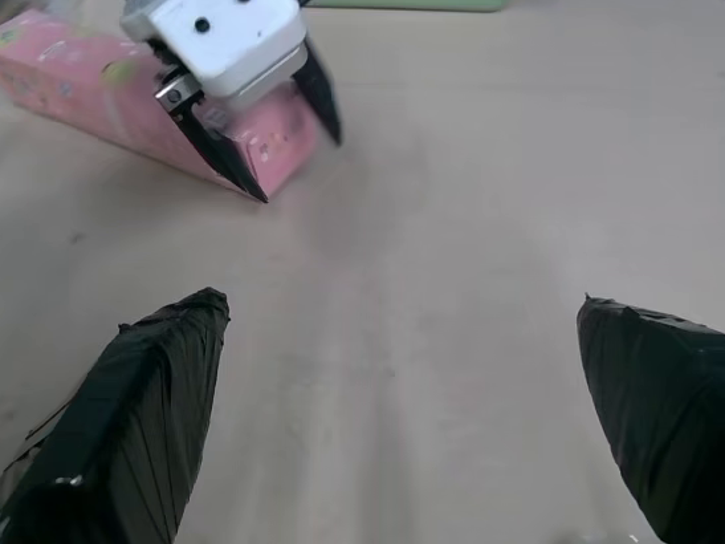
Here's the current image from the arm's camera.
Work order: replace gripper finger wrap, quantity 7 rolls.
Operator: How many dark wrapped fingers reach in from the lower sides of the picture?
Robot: There are two dark wrapped fingers.
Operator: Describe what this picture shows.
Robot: A white gripper with black fingers is at a pink patterned box on a pale surface, while two dark wrapped gripper fingers reach in from the lower left and right.
Operator: If I'm looking through this camera, how far away is pixel (x=316, y=292) (millimeters)? Roughly is fine. Tell me briefly.
Robot: Roughly 259 millimetres.
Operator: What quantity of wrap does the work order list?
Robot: The work order lists 7 rolls.
Operator: how far is the pink box @ (x=76, y=77) from pixel (x=422, y=262) in real life
Report lengths in millimeters. Roughly is fine. Tell me briefly.
Robot: They're about 255 millimetres apart.
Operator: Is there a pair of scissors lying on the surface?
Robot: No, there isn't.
Operator: Guess how far the pink box @ (x=76, y=77) is from the lens. Report lengths in millimeters. Roughly is fine. Tell me briefly.
Robot: 330 millimetres or so.
